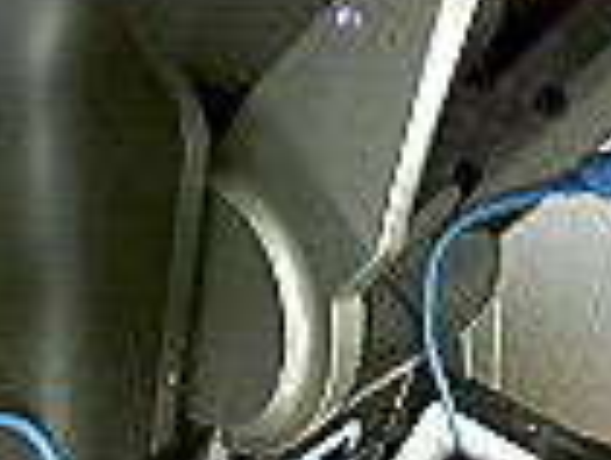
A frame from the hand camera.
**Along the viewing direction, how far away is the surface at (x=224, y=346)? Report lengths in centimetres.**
19.6 cm.

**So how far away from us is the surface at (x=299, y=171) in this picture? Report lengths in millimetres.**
178 mm.

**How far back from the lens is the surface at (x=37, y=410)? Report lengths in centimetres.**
19.4 cm.

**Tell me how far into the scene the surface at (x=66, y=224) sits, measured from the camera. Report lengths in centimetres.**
18.7 cm.

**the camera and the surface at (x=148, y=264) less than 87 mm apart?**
No.

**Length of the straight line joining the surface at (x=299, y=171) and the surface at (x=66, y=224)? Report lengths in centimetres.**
8.8 cm.

